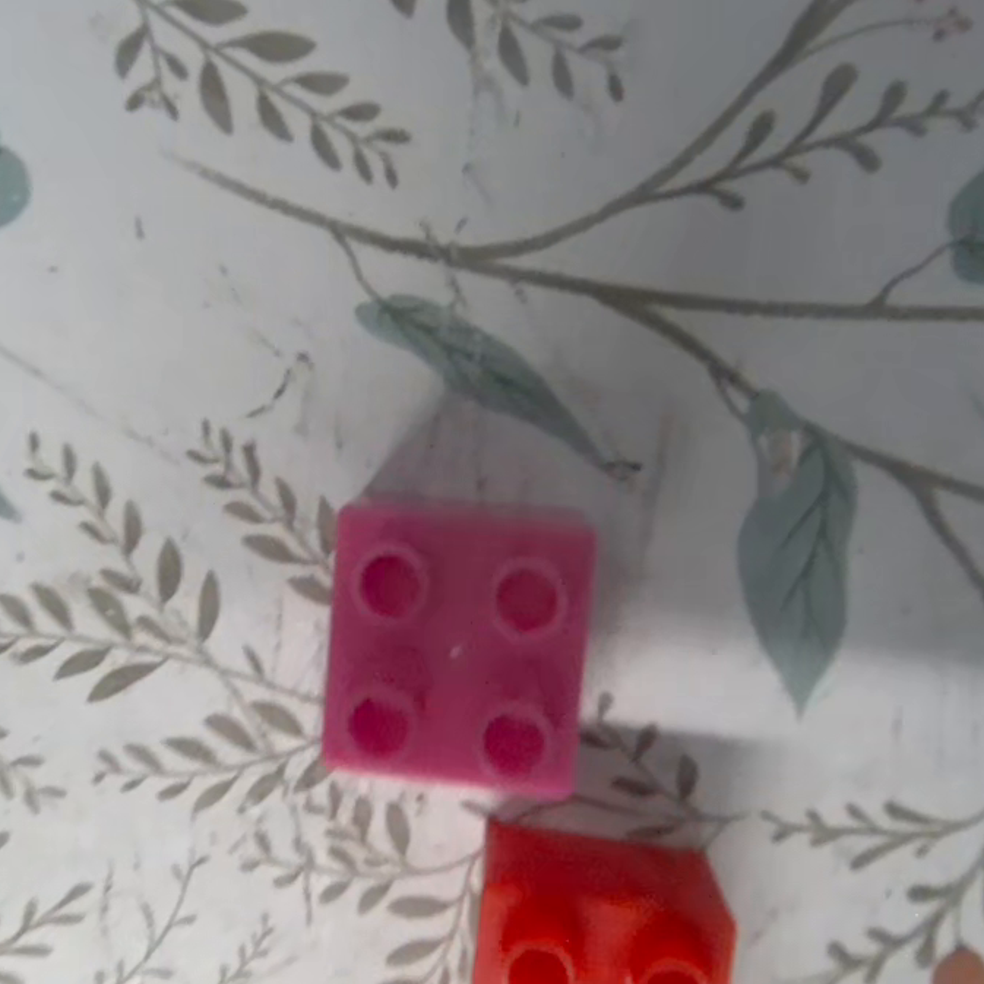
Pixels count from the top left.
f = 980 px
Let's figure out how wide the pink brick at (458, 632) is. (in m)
I'd put it at 0.031 meters.
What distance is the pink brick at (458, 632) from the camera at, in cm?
Somewhere near 12.0 centimeters.
